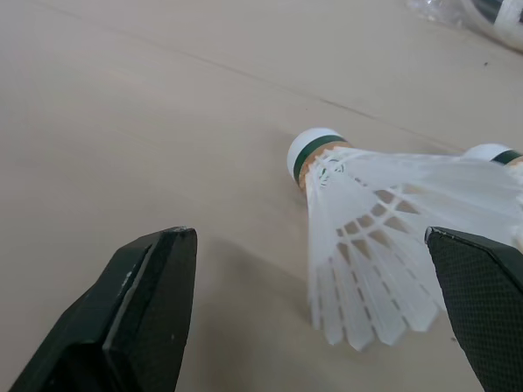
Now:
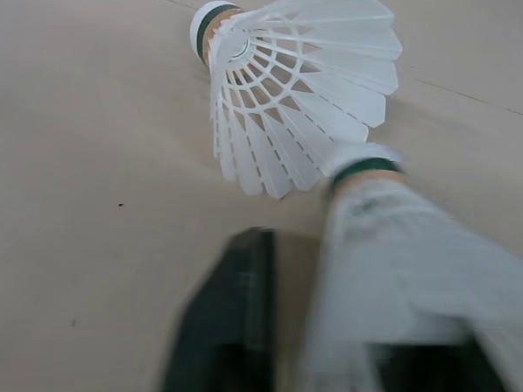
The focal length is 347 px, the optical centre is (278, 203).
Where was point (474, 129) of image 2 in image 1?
out of view
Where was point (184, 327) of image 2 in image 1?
on the gripper
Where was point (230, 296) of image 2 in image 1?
on the gripper
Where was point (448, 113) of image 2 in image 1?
out of view
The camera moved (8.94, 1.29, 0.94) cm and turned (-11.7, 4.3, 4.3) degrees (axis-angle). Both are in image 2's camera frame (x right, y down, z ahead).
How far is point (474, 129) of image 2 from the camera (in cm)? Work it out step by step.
In image 1: out of view, so can't triangulate
Depth ≈ 13.6 cm
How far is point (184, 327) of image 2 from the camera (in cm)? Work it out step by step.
In image 1: it moves with the camera, so can't triangulate
Depth ≈ 6.2 cm
